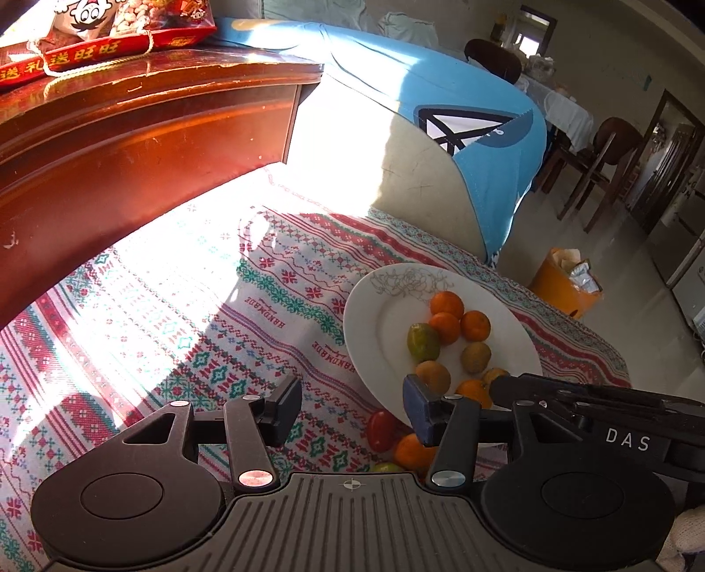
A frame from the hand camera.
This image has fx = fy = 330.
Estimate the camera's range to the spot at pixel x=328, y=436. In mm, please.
209 millimeters
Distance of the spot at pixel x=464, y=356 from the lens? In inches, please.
10.7 inches
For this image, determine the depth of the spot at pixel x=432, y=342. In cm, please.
26.1 centimeters
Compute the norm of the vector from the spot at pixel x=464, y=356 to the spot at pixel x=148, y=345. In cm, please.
25.5 centimeters
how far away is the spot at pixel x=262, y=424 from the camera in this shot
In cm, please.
9.5 centimeters
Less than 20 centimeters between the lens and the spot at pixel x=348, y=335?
no
